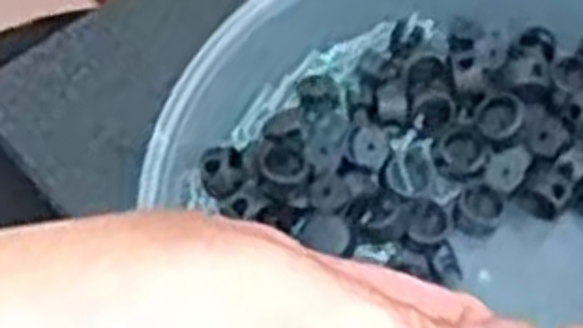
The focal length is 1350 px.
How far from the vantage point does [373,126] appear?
47.5 cm

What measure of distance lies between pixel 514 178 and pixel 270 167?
0.089 m

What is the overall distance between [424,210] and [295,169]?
4.8 centimetres

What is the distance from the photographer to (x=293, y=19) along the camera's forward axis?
0.475 m

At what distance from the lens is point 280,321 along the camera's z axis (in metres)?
0.237

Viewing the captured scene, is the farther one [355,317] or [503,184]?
[503,184]

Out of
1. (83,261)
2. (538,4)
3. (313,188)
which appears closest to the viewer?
(83,261)

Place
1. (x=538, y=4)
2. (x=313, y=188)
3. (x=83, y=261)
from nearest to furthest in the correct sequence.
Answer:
(x=83, y=261) → (x=313, y=188) → (x=538, y=4)

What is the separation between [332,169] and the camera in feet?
1.520

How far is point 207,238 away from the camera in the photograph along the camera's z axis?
241 mm

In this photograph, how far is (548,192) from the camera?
47.1 cm

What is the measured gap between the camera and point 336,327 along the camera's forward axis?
9.53 inches

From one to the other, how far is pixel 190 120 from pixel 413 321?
209 millimetres

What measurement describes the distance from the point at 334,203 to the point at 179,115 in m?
0.060

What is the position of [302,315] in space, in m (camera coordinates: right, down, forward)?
(0.002, 0.027, 0.239)

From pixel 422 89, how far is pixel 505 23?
5.4 centimetres

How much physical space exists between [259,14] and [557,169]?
0.381 ft

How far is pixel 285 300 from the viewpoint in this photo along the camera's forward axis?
23.9cm

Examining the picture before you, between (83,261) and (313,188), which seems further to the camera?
(313,188)

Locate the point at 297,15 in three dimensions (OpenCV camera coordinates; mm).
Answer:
(2, -52, 476)

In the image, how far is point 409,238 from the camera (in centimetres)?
45.9

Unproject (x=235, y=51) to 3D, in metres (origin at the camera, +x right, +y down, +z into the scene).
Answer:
(-0.019, -0.038, 0.461)
